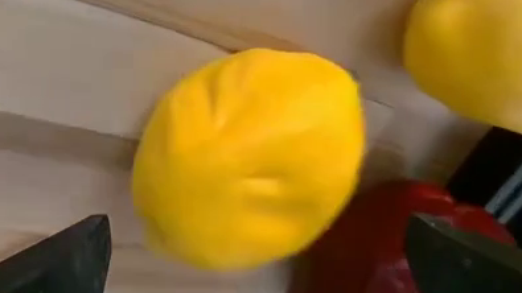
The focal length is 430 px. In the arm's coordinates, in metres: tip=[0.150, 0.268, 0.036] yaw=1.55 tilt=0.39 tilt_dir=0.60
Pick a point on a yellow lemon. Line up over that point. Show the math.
Yellow lemon: at (250, 159)
Spot straight below the gripper: (265, 227)
Gap right in the picture ≈ -0.004 m
Gap up in the picture ≈ 0.022 m
Picture right, in the arm's axes = (cos(yaw), sin(yaw)) = (cos(1.55), sin(1.55)) = (0.021, 1.000)
Picture up, in the arm's axes = (-sin(yaw), cos(yaw)) = (-1.000, 0.021)
Move = gap right * picture right + gap up * picture up = -0.004 * (0.021, 1.000) + 0.022 * (-1.000, 0.021) = (-0.022, -0.004) m
New position = tip + move = (0.150, 0.268) + (-0.022, -0.004) = (0.128, 0.264) m
Length of the move = sqrt((-0.022)^2 + (-0.004)^2) = 0.022 m
Lined up before moving (within 0.02 m)? 0.022 >= 0.02, so no
